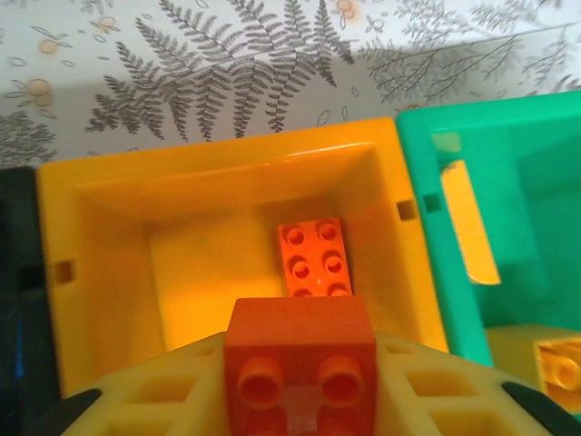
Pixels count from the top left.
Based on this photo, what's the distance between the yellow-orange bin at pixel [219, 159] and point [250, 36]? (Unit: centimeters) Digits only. 12.6
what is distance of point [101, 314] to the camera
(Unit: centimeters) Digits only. 11.5
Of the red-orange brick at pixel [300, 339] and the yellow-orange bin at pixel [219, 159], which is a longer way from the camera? yellow-orange bin
